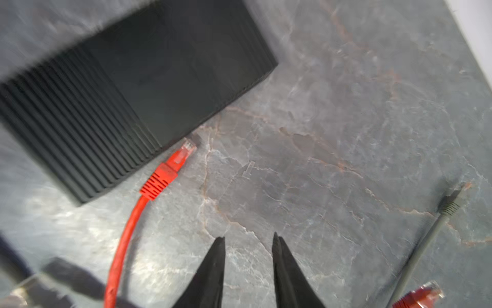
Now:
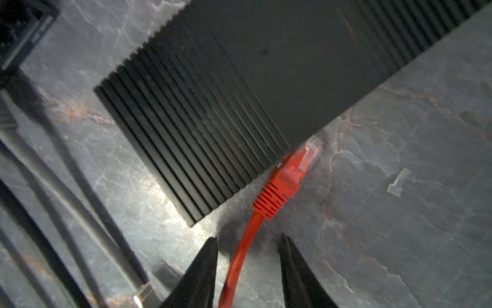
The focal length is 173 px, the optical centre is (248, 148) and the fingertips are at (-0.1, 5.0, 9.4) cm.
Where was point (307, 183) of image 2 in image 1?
[189, 173]
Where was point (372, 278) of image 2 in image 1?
[237, 237]
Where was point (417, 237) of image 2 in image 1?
[262, 204]
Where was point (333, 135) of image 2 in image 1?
[207, 139]
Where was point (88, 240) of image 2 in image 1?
out of view
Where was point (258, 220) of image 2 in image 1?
[144, 201]
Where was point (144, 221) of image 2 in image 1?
[32, 217]
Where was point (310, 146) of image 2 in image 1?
[186, 147]
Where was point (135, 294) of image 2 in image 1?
[15, 288]
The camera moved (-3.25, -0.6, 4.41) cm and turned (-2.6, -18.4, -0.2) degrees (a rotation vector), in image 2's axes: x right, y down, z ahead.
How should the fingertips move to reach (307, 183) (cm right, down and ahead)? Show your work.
In image 1: (189, 173)
Lens distortion: small
Corrected for the turn = (189, 173) rotated by (2.6, 18.4, 0.2) degrees = (247, 164)
Disparity in x = 247 − 307 = -60 px
Pixels from centre = 247 − 248 = -1 px
Depth = (focal length × move right − pixels from centre × move ahead) / disparity = (173 × (-3.25) − (-1) × 4.41) / (-60) = (-562.25 − (-4.41)) / (-60) = -557.84 / (-60) = 9.3 cm
Right of the camera = (x − centre x) × depth / focal length = (307 − 248) × 9.3 / 173 = 3.2 cm
Down from the camera = (y − centre y) × depth / focal length = (183 − 148) × 9.3 / 173 = 1.9 cm
Offset = (right, down, depth) − fingertips = (3.2, 1.9, 9.3) − (-0.1, 5.0, 9.4) = (3.3, -3.1, -0.1) cm
Between the fingers? no
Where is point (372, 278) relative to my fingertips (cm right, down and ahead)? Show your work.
In image 1: (237, 237)
Lens distortion: small
Corrected for the turn = (237, 237) rotated by (2.6, 18.4, 0.2) degrees = (293, 230)
Disparity in x = 293 − 372 = -79 px
Pixels from centre = 293 − 248 = 45 px
Depth = (focal length × move right − pixels from centre × move ahead) / disparity = (173 × (-3.25) − 45 × 4.41) / (-79) = (-562.25 − 198.45) / (-79) = -760.7 / (-79) = 9.6 cm
Right of the camera ≈ 6.9 cm
Down from the camera ≈ 6.8 cm
Offset = (right, down, depth) − fingertips = (6.9, 6.8, 9.6) − (-0.1, 5.0, 9.4) = (7.0, 1.8, 0.2) cm
Between the fingers? no
